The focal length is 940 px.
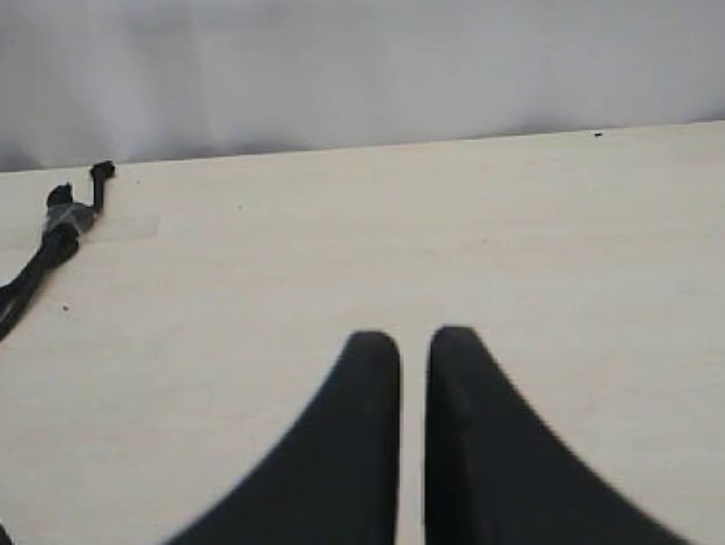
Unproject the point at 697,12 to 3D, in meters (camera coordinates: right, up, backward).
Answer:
(0.254, 0.197, -0.697)

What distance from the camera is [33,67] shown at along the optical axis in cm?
72.0

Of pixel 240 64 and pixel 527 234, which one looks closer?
pixel 527 234

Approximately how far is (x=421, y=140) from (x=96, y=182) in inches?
10.00

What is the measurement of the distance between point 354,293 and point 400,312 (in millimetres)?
36

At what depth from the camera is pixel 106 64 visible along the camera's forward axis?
0.719 m

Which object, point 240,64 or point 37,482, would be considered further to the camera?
point 240,64

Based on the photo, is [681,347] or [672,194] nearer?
[681,347]

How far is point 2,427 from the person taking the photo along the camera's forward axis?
48.1cm

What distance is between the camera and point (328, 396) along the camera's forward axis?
0.322ft

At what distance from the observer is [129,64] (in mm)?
719

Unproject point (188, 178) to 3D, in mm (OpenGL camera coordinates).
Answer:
(-133, 72, -722)

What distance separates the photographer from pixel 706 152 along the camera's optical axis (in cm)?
69.2

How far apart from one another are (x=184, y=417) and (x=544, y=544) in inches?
16.53

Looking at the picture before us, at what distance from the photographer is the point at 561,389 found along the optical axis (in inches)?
18.47

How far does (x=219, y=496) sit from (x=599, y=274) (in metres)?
0.257

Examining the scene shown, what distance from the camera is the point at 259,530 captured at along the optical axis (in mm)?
73
